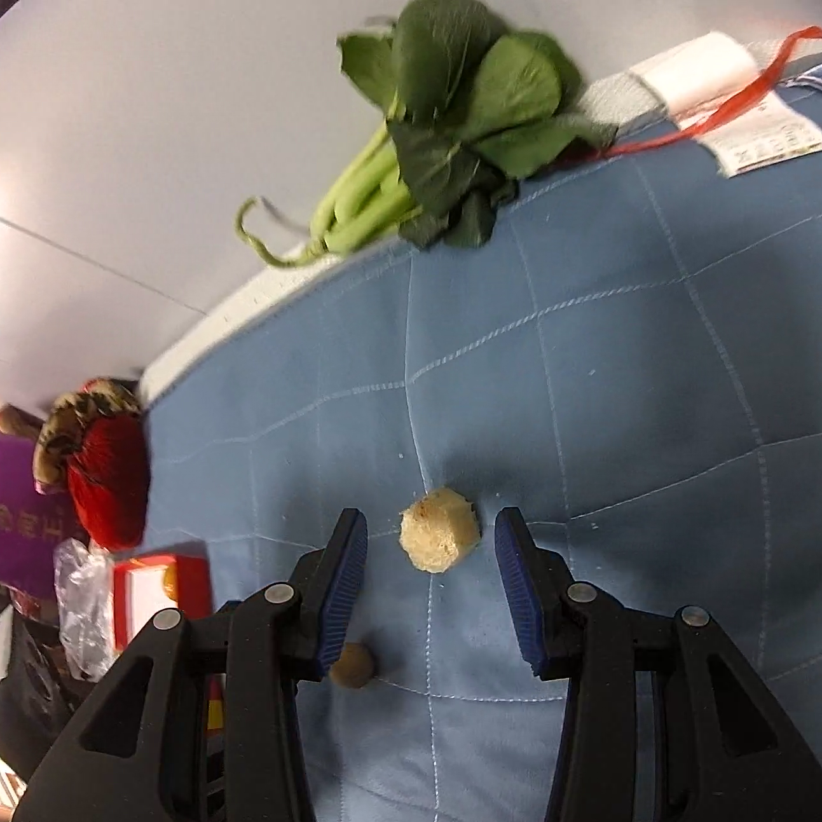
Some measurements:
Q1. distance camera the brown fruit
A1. 0.153 metres

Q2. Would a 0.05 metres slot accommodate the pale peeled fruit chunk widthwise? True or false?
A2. true

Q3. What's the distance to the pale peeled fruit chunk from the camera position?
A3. 0.136 metres

